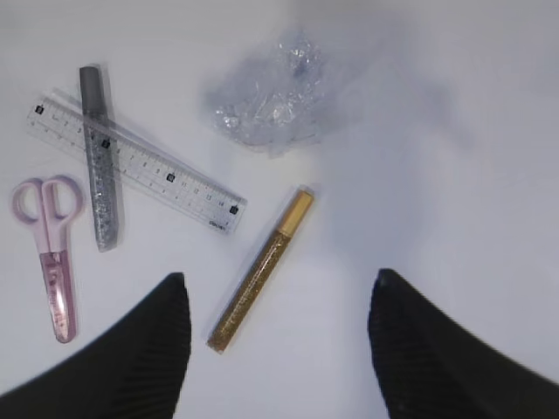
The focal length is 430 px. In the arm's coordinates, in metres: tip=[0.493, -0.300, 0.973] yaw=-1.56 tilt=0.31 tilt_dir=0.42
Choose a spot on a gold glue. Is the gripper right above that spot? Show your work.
Gold glue: at (259, 271)
Where the gripper would land: (304, 195)
Gap right in the image ≈ -0.032 m
Gap up in the image ≈ -0.053 m
Image right, in the arm's axes = (cos(yaw), sin(yaw)) = (cos(-1.56), sin(-1.56)) = (0.011, -1.000)
Image up, in the arm's axes = (-sin(yaw), cos(yaw)) = (1.000, 0.011)
Move = gap right · image right + gap up · image up = -0.032 · (0.011, -1.000) + (-0.053) · (1.000, 0.011) = (-0.053, 0.031) m
New position = tip + move = (0.493, -0.300) + (-0.053, 0.031) = (0.440, -0.269) m
Length of the move = √((-0.053)² + 0.031²) = 0.061 m
Lined up (within 0.02 m)? 0.061 ≥ 0.02, so no
